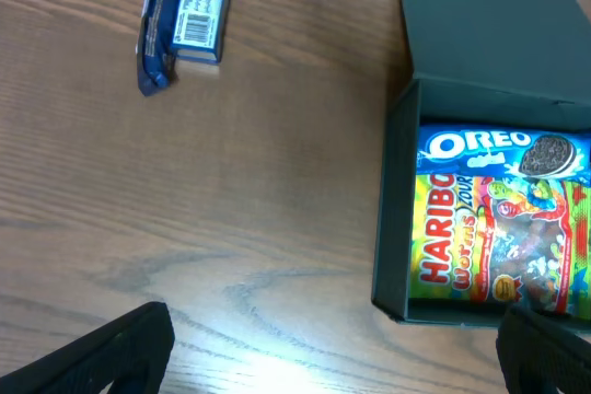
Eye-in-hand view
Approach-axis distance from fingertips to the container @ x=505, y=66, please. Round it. 0.24 meters
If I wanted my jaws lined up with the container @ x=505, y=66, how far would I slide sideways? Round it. right 0.14 meters
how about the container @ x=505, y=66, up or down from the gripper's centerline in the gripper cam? up
